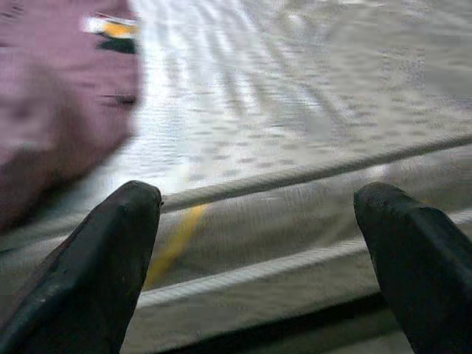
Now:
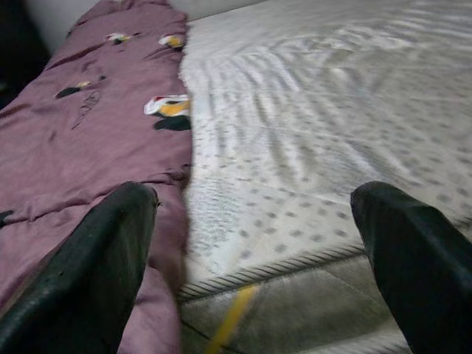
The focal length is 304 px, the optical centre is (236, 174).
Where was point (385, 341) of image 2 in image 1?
[316, 254]
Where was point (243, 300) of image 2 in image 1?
[195, 216]
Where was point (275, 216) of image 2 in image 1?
[226, 145]
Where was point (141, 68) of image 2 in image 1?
out of view
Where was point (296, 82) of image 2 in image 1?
[253, 23]
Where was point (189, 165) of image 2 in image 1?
[137, 91]
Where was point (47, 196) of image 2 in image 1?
out of view
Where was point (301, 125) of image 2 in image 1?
[255, 65]
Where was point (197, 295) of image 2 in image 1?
hidden
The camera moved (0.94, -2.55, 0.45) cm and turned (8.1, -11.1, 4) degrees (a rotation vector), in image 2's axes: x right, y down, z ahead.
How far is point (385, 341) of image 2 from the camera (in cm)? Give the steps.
Same point in image 1: (316, 254)
Lens distortion: small
Without the rotation = (316, 254) rotated by (-8.1, 11.1, -4) degrees = (397, 302)
Disparity in y = 302 - 341 = -39 px
Pixels from centre = 302 - 174 = 128 px
Depth = (focal length * move down - pixels from centre * move ahead) / disparity = (304 * (-2.55) - 128 * 0.45) / (-39) = (-775.2 - 57.6) / (-39) = -832.8 / (-39) = 21.4 cm
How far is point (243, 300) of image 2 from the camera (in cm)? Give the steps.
Same point in image 1: (195, 216)
Lens distortion: small
Without the rotation = (195, 216) rotated by (-8.1, 11.1, -4) degrees = (259, 261)
Disparity in y = 261 - 300 = -39 px
Pixels from centre = 261 - 174 = 87 px
Depth = (focal length * move down - pixels from centre * move ahead) / disparity = (304 * (-2.55) - 87 * 0.45) / (-39) = (-775.2 - 39.15) / (-39) = -814.35 / (-39) = 20.9 cm
